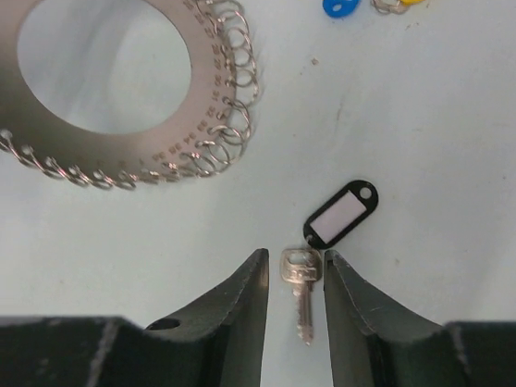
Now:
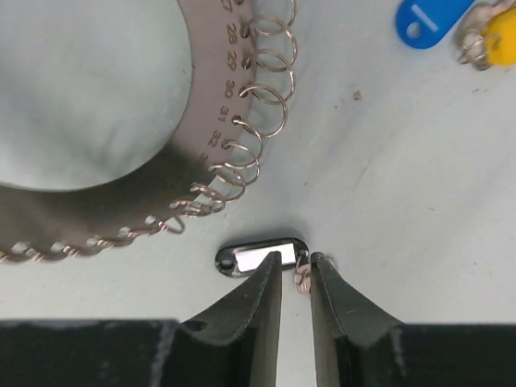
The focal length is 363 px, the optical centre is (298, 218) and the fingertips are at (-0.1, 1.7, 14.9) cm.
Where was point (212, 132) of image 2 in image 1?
[208, 107]
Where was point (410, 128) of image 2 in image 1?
[365, 69]
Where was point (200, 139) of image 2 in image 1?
[199, 110]
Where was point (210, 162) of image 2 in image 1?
[210, 127]
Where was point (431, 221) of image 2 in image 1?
[424, 141]
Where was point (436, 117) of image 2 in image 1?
[383, 54]
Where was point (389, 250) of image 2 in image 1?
[394, 179]
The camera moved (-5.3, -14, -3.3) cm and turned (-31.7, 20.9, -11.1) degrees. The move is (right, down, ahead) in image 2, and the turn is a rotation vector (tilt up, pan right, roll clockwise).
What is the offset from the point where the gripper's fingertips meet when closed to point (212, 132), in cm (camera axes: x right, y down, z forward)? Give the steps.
Match in image 1: (208, 107)
Lens distortion: small
Without the rotation = (208, 107) rotated by (31.7, -20.9, 11.1) degrees = (14, -326)
Disparity in y = -326 - 132 = -458 px
Pixels from centre = -326 - 218 = -544 px
Depth = (focal length × move down - pixels from centre × move ahead) / disparity = (363 × (-14) - (-544) × (-3.3)) / (-458) = (-5082 - 1795.2) / (-458) = -6877.2 / (-458) = 15.0 cm
Right of the camera = (x - centre x) × depth / focal length = (212 - 298) × 15.0 / 363 = -3.6 cm
Down from the camera = (y - centre y) × depth / focal length = (132 - 218) × 15.0 / 363 = -3.6 cm
Offset = (right, down, depth) - fingertips = (-3.6, -3.6, 15.0) - (-0.1, 1.7, 14.9) = (-3.5, -5.3, 0.1) cm
Between the fingers? no
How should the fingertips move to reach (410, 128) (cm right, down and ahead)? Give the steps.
Match in image 1: (365, 69)
Lens distortion: small
Without the rotation = (365, 69) rotated by (31.7, -20.9, 11.1) degrees = (297, -258)
Disparity in y = -258 - 128 = -386 px
Pixels from centre = -258 - 218 = -476 px
Depth = (focal length × move down - pixels from centre × move ahead) / disparity = (363 × (-14) - (-476) × (-3.3)) / (-386) = (-5082 - 1570.8) / (-386) = -6652.8 / (-386) = 17.2 cm
Right of the camera = (x - centre x) × depth / focal length = (410 - 298) × 17.2 / 363 = 5.3 cm
Down from the camera = (y - centre y) × depth / focal length = (128 - 218) × 17.2 / 363 = -4.3 cm
Offset = (right, down, depth) - fingertips = (5.3, -4.3, 17.2) - (-0.1, 1.7, 14.9) = (5.4, -6.0, 2.3) cm
Between the fingers? no
